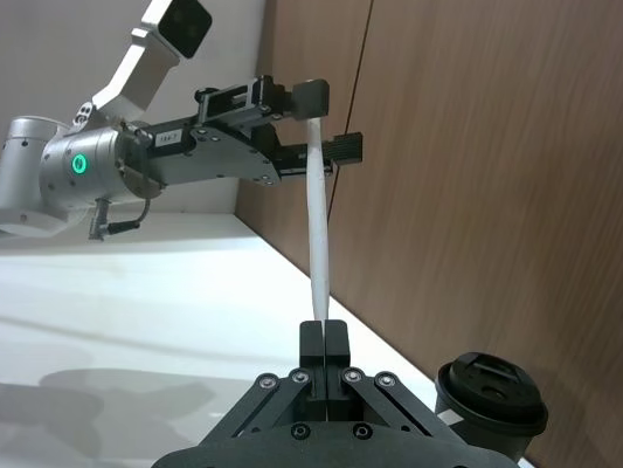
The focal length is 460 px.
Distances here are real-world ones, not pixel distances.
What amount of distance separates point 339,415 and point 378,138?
55.2 cm

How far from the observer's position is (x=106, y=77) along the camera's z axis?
0.87m

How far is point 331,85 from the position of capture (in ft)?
2.45

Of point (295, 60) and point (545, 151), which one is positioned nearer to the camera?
point (545, 151)

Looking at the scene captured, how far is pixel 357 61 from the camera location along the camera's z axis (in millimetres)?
689

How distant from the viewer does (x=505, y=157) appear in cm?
48.6

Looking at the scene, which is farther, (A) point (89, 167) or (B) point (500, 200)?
(B) point (500, 200)

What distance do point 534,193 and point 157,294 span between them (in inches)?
19.60

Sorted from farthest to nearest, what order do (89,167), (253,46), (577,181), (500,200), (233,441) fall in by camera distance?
(253,46) > (500,200) > (577,181) > (89,167) > (233,441)

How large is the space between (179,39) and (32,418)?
35.5 centimetres

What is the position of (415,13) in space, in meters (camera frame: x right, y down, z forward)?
(0.134, -0.284, 0.588)

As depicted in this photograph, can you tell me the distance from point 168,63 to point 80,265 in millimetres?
467

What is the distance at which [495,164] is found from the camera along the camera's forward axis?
497mm

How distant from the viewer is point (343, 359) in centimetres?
15.9

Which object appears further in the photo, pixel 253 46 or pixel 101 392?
pixel 253 46

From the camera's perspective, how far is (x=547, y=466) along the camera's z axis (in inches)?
18.04

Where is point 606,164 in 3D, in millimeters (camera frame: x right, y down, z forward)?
(255, -60, 404)

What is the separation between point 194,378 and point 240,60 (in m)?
0.71

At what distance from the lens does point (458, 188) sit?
53.9 centimetres

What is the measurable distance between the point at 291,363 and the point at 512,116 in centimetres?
36.7

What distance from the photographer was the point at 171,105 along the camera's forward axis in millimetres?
943

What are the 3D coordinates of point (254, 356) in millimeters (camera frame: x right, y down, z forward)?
(-69, 147, 553)

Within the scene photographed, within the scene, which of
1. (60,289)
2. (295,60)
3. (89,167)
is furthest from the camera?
(295,60)
